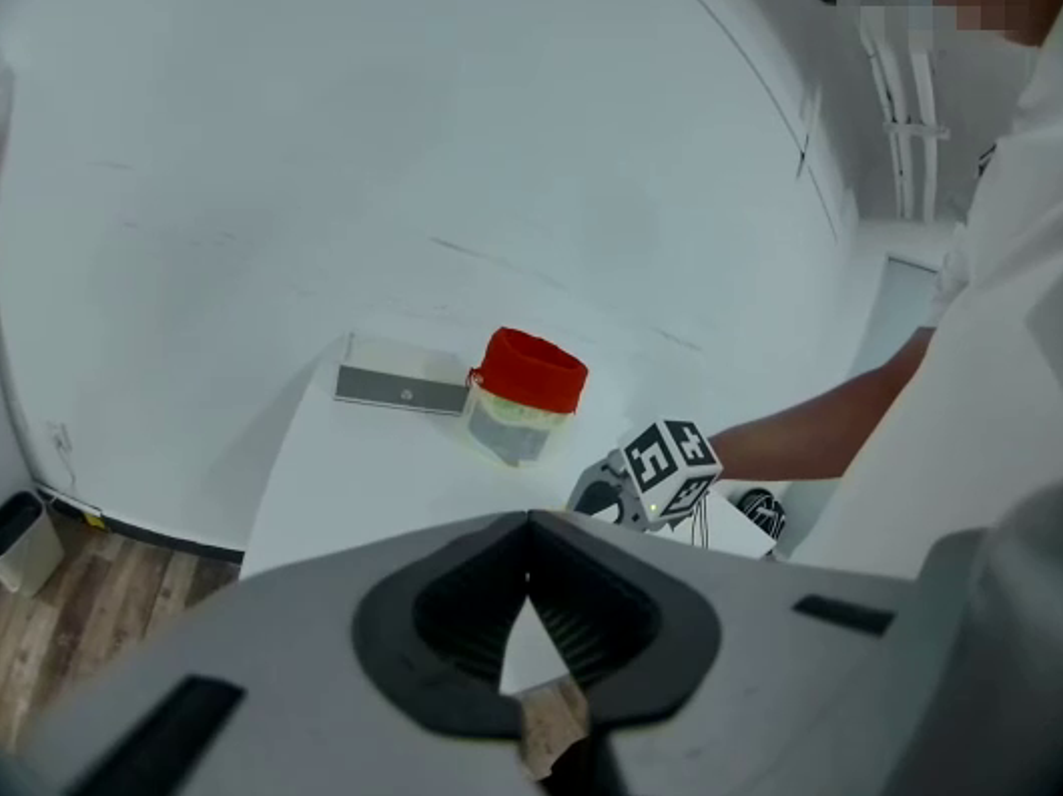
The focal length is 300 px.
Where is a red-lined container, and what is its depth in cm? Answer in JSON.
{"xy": [524, 391], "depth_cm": 45.4}
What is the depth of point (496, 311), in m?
0.668
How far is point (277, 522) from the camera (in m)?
0.226
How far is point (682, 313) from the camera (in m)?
0.905
